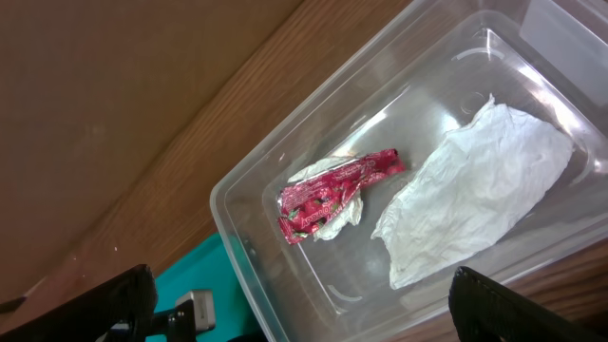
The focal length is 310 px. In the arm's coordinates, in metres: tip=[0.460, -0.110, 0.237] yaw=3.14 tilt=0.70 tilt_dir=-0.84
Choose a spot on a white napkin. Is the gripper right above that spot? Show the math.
White napkin: at (497, 162)
Spot straight below the gripper: (420, 221)
Gap right in the picture ≈ 0.064 m
Gap up in the picture ≈ 0.053 m
Picture right, in the arm's axes = (cos(yaw), sin(yaw)) = (cos(3.14), sin(3.14)) = (-1.000, 0.002)
Picture up, in the arm's axes = (-sin(yaw), cos(yaw)) = (-0.002, -1.000)
Move = gap right × picture right + gap up × picture up = 0.064 × (-1.000, 0.002) + 0.053 × (-0.002, -1.000) = (-0.064, -0.053) m
Goal = tip + move = (0.460, -0.110) + (-0.064, -0.053) = (0.396, -0.163) m
Distance to move = √((-0.064)² + (-0.053)²) = 0.083 m
Lined up (within 0.02 m)? 0.083 ≥ 0.02, so no
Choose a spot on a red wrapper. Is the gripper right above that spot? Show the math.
Red wrapper: at (313, 200)
Spot straight below the gripper: (420, 221)
Gap right in the picture ≈ -0.099 m
Gap up in the picture ≈ 0.019 m
Picture right, in the arm's axes = (cos(yaw), sin(yaw)) = (cos(3.14), sin(3.14)) = (-1.000, 0.002)
Picture up, in the arm's axes = (-sin(yaw), cos(yaw)) = (-0.002, -1.000)
Move = gap right × picture right + gap up × picture up = -0.099 × (-1.000, 0.002) + 0.019 × (-0.002, -1.000) = (0.099, -0.019) m
Goal = tip + move = (0.460, -0.110) + (0.099, -0.019) = (0.559, -0.129) m
Distance to move = √(0.099² + (-0.019)²) = 0.101 m
Lined up (within 0.02 m)? 0.101 ≥ 0.02, so no
